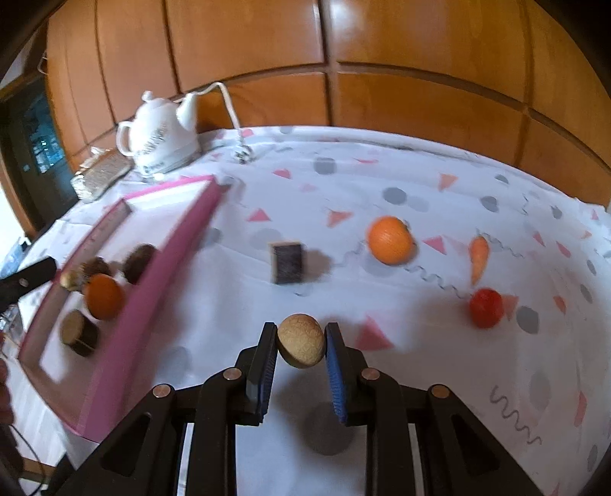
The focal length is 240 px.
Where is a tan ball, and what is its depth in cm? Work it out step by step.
Pixel: (300, 333)
Edge pixels: (278, 340), (324, 340)
Apparent span = 324 − 278 = 46 px
Actual span ≈ 2.2 cm
Depth = focal length × actual span / apparent span = 240 × 2.2 / 46 = 11.5 cm
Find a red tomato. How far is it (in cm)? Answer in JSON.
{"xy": [487, 309], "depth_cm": 12.4}
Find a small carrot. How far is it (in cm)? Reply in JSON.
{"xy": [478, 248], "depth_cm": 17.2}
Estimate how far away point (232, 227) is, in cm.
22.4
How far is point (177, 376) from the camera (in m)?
0.12
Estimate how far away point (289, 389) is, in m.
0.12
